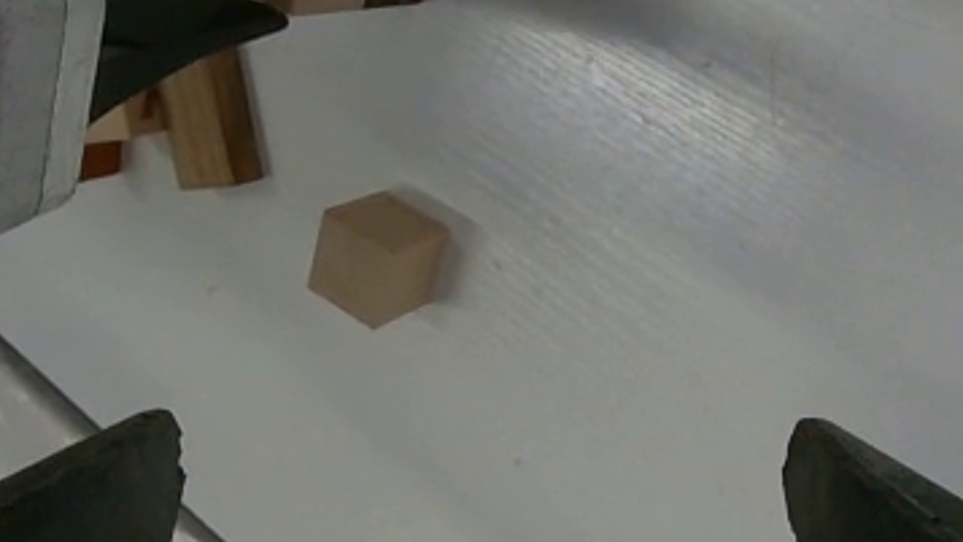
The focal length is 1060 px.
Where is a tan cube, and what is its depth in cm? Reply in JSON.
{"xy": [378, 246], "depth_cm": 32.5}
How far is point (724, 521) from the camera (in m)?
0.321
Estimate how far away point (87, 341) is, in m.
0.472
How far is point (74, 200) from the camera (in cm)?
44.7
